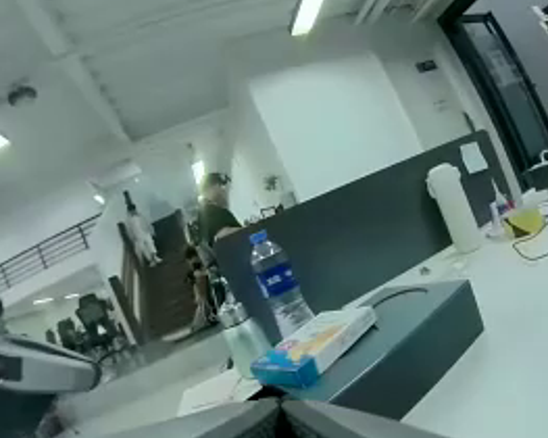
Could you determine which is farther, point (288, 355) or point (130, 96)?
point (130, 96)

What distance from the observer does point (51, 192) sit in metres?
3.584

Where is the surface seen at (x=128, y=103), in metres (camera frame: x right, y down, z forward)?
(-1.460, -1.167, 2.932)

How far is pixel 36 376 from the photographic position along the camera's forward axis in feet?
0.624

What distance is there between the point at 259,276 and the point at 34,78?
102.34 inches

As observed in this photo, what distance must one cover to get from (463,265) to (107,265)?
4.535 meters

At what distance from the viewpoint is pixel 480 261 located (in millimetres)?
548

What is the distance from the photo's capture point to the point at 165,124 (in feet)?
12.004

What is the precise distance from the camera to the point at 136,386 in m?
3.250

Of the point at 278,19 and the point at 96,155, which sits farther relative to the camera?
the point at 96,155

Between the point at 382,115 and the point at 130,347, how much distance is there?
4308 mm

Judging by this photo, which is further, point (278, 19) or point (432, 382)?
point (278, 19)

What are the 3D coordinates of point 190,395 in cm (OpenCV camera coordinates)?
(-15.9, 33.0, 53.5)

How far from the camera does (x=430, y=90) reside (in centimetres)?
306.7

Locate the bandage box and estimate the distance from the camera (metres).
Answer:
[311,343], 0.320 metres

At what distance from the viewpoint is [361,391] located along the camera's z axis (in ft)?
0.796

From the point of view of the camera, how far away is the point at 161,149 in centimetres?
382.9

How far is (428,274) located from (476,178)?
0.317 metres
